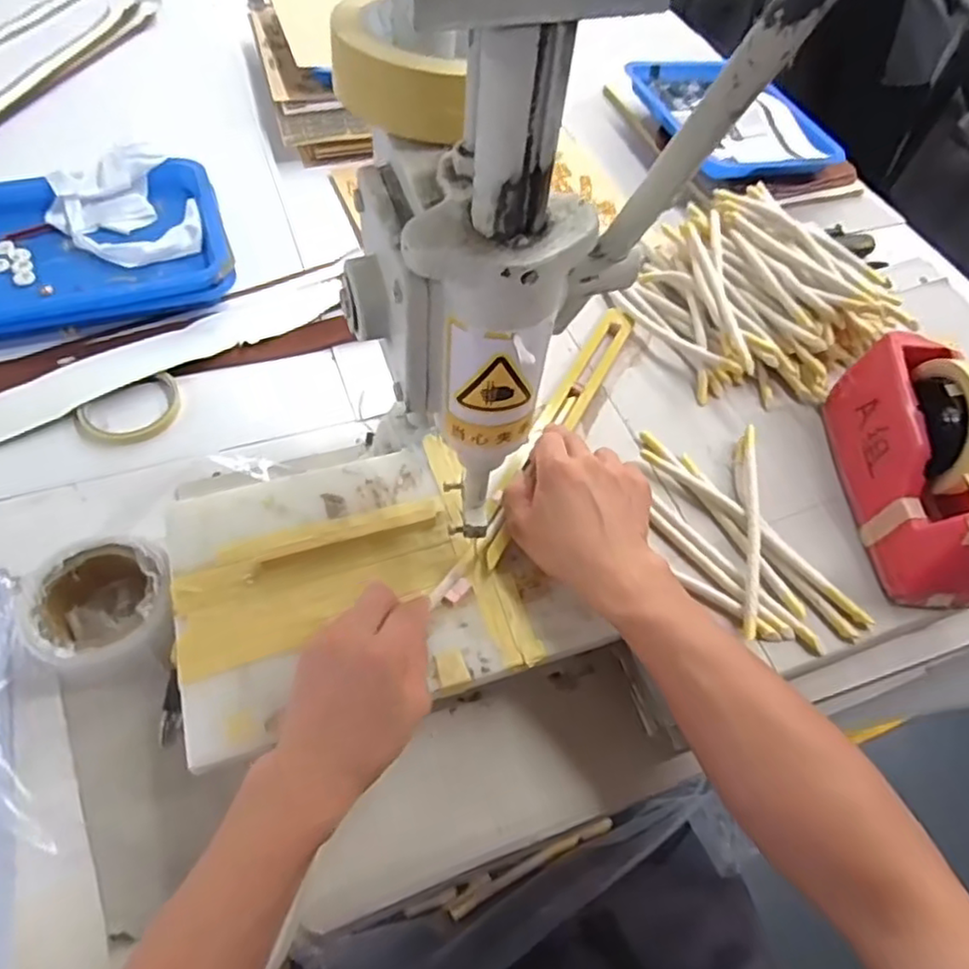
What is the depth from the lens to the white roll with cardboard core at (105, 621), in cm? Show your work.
Edges: (18, 612), (171, 611)
Physical size across the line of sight ≈ 11.4 cm
Apparent size = sqrt((171 - 18)^2 + (612 - 611)^2) = 153 px
Focal length ≈ 660 px
Distance from the camera = focal length * physical size / apparent size = 660 * 11.4 / 153 = 49.2 cm
